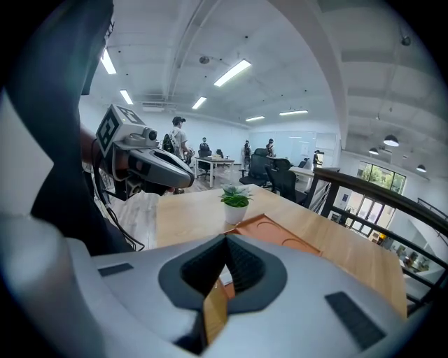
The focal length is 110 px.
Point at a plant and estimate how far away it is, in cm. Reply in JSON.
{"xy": [235, 196], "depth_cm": 40.4}
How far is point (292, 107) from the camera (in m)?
3.705
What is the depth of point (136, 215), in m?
1.437
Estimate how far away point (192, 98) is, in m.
4.075
